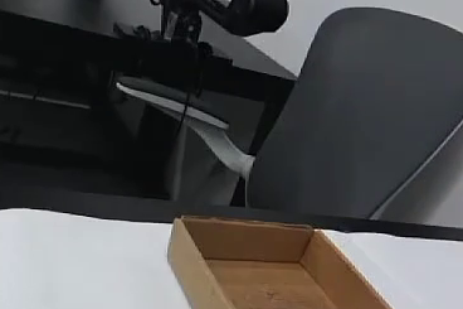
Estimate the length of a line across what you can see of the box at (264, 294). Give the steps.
Physical size ~ 16.7 cm
Edge pixels: (184, 294), (379, 294)
Size in pixels = 379 - 184 = 195 px
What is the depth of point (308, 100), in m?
1.28
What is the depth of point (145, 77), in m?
1.32
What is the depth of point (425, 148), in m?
1.02
